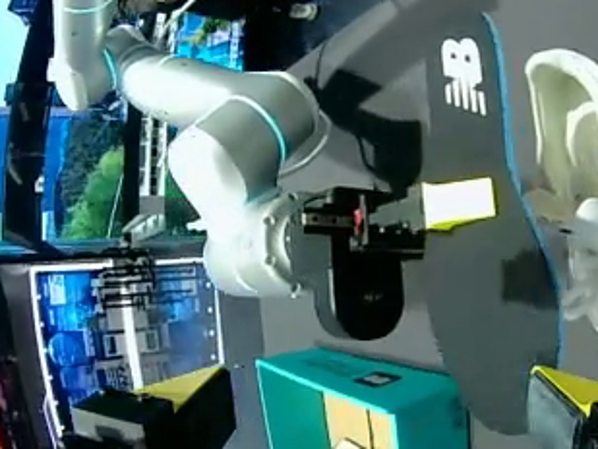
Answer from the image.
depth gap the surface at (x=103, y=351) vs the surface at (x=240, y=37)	2.20 metres.
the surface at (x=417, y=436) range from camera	0.44 metres.
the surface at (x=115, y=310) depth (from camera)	4.94 metres.
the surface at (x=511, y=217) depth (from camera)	0.19 metres.
